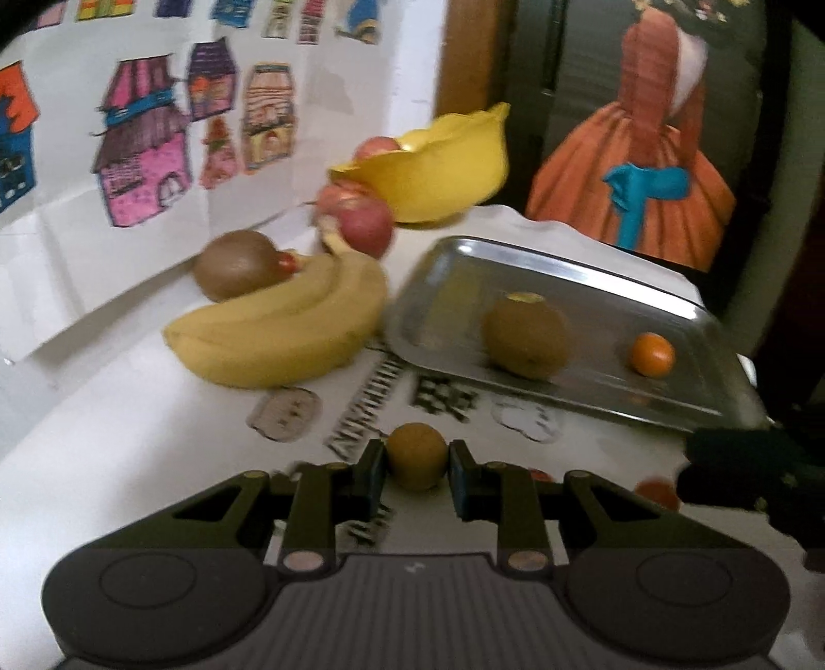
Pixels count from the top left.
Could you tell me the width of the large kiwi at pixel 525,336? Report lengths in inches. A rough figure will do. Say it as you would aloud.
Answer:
two inches
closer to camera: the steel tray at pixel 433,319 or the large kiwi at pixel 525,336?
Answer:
the large kiwi
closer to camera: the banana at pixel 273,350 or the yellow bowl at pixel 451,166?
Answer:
the banana
